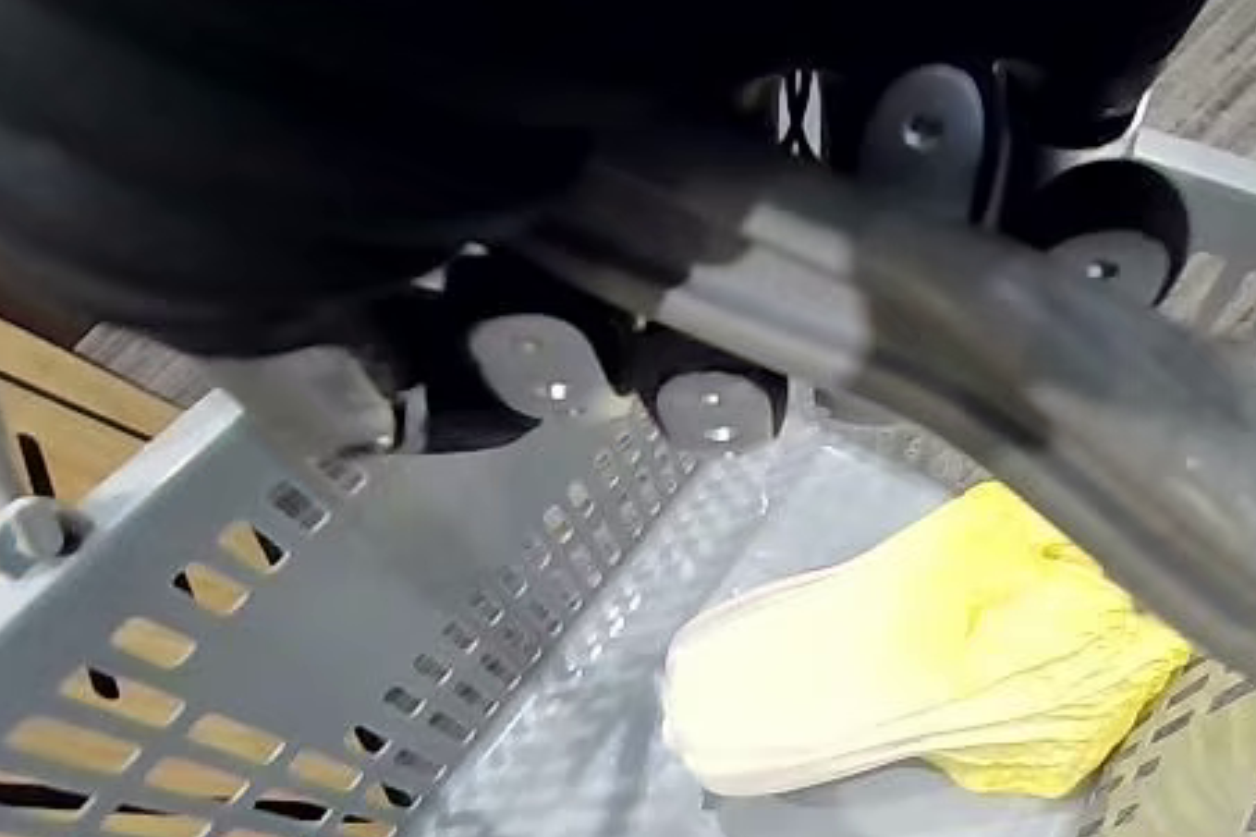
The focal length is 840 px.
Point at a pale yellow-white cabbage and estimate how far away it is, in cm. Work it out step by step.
Location: (924, 672)
Edges: (863, 553), (974, 791)
Span in pixels = √((974 - 863)² + (791 - 553)²) = 263 px
Real span ≈ 9.0 cm
Distance = focal length × real span / span in pixels = 840 × 9.0 / 263 = 28.7 cm
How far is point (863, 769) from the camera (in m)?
0.29
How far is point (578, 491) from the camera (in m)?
0.32
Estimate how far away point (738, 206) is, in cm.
7.1
